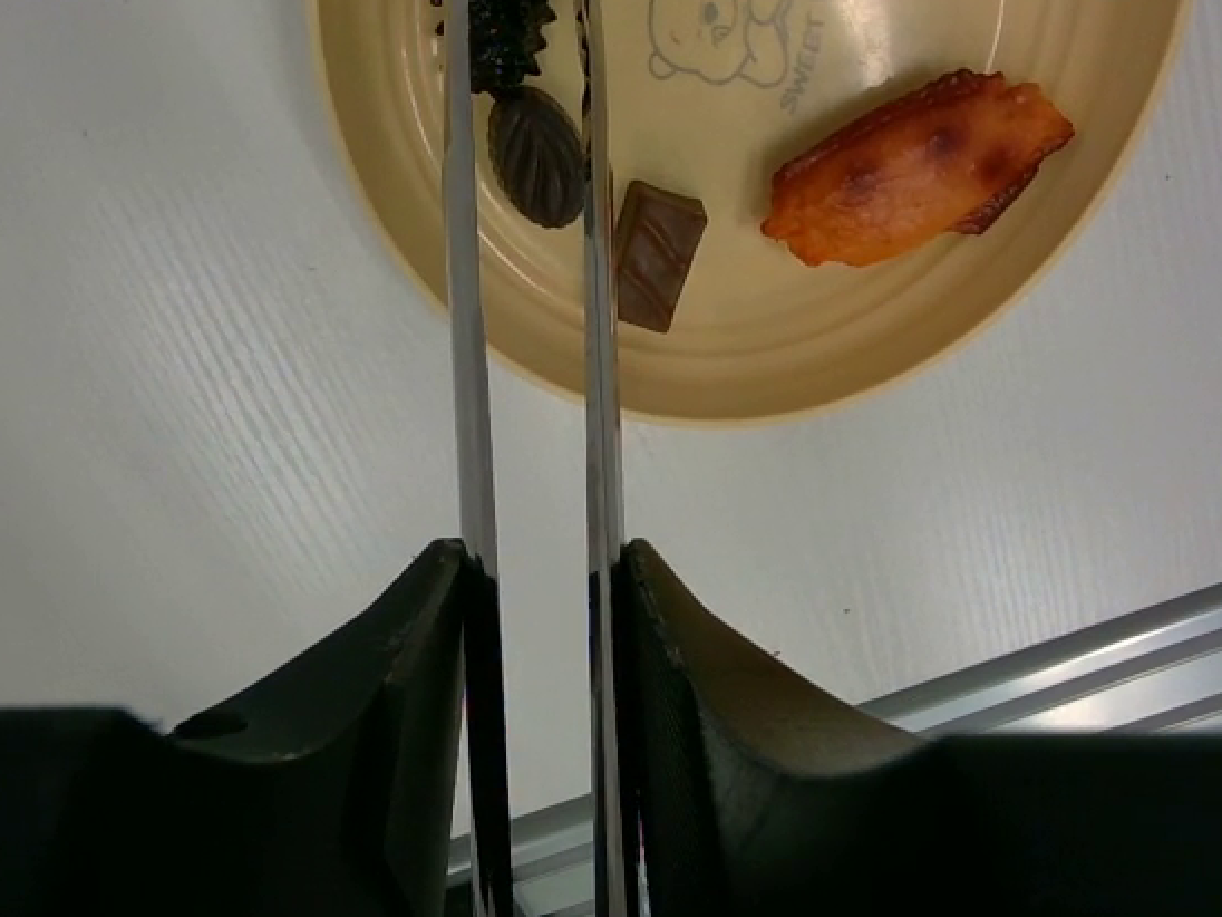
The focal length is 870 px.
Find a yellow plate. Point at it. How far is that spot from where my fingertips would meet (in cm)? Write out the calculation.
Where the fingertips would meet: pixel (541, 562), depth: about 14.9 cm
Yellow plate: pixel (877, 3), depth: about 21.4 cm
Ahead = object depth - fingertip depth = 21.4 - 14.9 = 6.5 cm
Right of the fingertips: about 8.4 cm
Down from the fingertips: about -13.0 cm
Distance = sqrt(ahead^2 + right^2 + down^2) = sqrt(6.5^2 + 8.4^2 + (-13.0)^2) = 16.8 cm
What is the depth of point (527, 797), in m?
0.329
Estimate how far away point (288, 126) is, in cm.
22.7
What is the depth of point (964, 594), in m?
0.294
